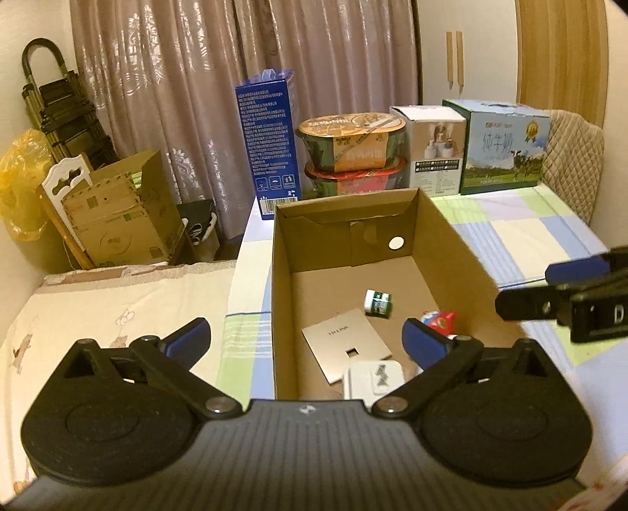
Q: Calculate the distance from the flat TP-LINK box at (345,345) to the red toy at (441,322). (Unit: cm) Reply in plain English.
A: Around 12.3 cm.
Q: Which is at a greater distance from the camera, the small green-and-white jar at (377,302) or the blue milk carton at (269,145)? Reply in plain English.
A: The blue milk carton is deeper.
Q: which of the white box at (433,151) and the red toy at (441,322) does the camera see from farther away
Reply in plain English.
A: The white box, I'd say.
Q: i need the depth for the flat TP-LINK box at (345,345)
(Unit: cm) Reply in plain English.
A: It's about 34.9 cm away.
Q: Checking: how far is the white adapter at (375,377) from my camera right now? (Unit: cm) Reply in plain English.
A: Approximately 25.7 cm.
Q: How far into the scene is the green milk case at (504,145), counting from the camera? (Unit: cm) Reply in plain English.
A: Close to 52.6 cm.
